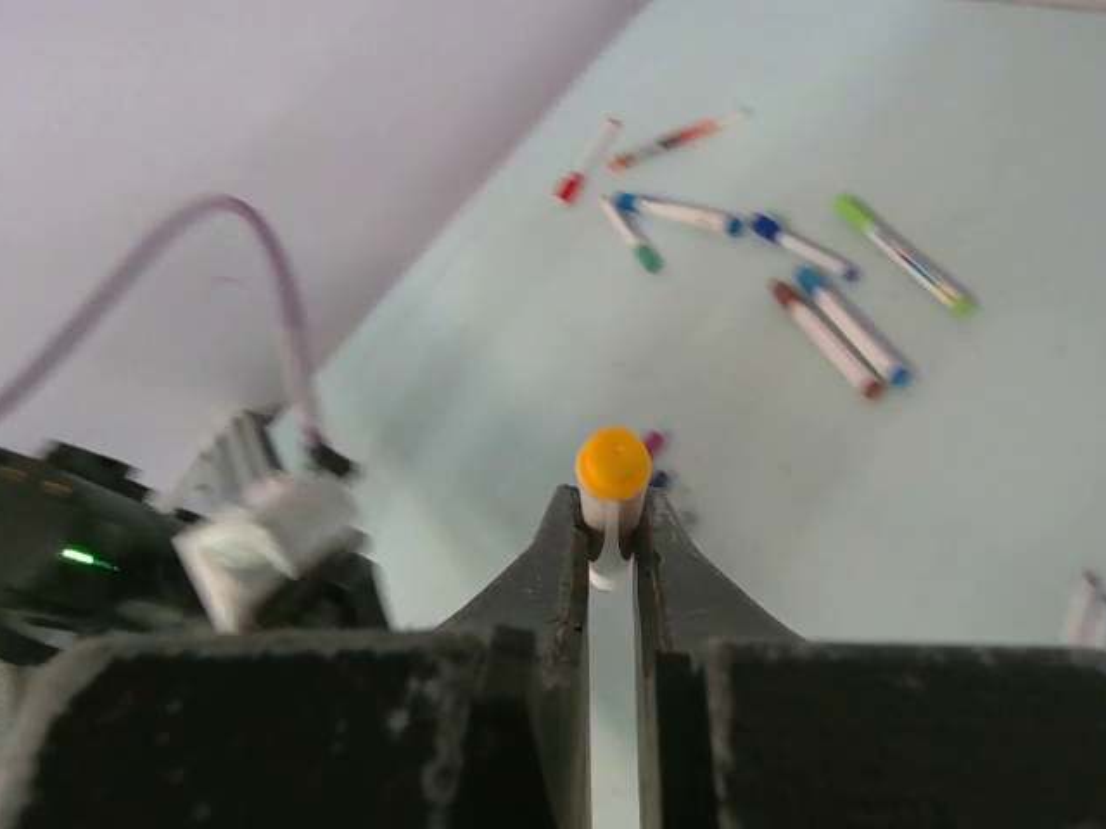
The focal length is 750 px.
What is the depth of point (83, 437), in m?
0.827
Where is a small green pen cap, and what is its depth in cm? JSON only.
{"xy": [852, 211], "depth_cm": 52.4}
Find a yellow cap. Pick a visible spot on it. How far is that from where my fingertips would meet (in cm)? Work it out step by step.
Where the fingertips would meet: pixel (614, 505), depth: about 14.9 cm
Yellow cap: pixel (614, 461), depth: about 10.6 cm
Forward = object depth - fingertip depth = 10.6 - 14.9 = -4.3 cm
Right of the fingertips: about 0.0 cm
Down from the fingertips: about -1.1 cm
Total distance = sqrt(forward^2 + right^2 + down^2) = sqrt((-4.3)^2 + 0.0^2 + (-1.1)^2) = 4.4 cm
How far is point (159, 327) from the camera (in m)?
0.813
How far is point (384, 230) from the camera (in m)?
0.896
